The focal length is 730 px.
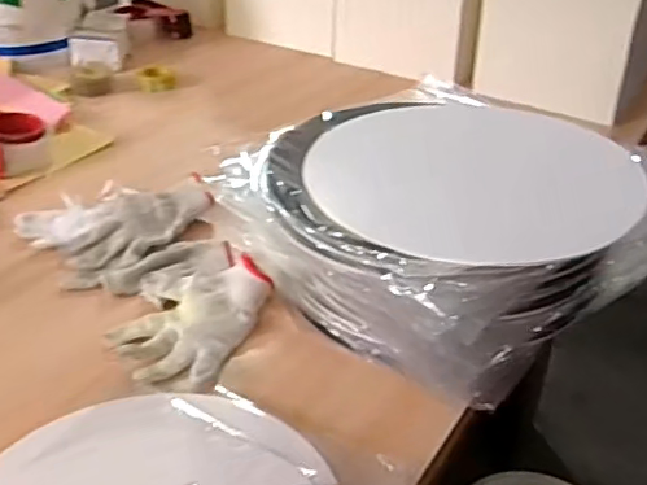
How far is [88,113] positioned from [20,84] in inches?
5.40

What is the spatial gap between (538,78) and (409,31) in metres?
0.256

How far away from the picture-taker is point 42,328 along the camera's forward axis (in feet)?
2.502

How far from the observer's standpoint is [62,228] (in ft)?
2.891

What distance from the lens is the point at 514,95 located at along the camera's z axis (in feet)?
4.211

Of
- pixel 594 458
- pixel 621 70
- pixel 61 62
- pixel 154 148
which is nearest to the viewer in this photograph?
pixel 154 148

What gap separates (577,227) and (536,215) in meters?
0.048

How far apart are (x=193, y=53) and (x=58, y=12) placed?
0.272 meters

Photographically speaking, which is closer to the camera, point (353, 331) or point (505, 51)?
point (353, 331)

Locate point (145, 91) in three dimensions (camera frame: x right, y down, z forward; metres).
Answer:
(-0.298, -0.254, 1.248)

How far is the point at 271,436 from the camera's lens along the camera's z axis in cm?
60.7

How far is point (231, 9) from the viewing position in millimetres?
1505

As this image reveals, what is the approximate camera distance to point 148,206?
875 mm

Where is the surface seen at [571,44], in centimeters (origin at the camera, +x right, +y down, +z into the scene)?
(41.0, -32.8, 119.5)

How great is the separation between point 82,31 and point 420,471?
1.051 meters

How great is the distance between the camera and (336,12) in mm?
1394

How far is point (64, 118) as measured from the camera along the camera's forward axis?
1140 millimetres

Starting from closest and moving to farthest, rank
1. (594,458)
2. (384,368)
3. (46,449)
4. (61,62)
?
(46,449) → (384,368) → (61,62) → (594,458)

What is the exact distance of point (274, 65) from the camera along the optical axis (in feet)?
4.585

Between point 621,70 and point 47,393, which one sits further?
point 621,70

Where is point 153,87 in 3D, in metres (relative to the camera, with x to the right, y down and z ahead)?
(-0.284, -0.260, 1.246)

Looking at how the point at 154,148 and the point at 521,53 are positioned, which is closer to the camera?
the point at 154,148

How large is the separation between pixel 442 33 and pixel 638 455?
1.167 metres
